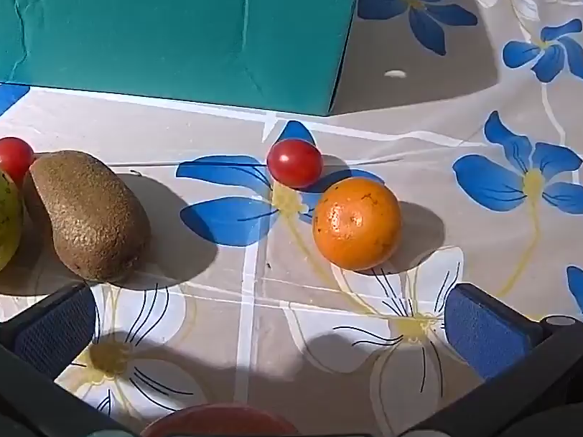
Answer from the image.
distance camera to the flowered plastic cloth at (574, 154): 314 millimeters
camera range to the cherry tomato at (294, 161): 266 millimeters
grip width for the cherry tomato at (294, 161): 28 millimeters
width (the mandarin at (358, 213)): 40 millimeters
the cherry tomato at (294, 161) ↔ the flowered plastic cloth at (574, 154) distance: 195 millimeters
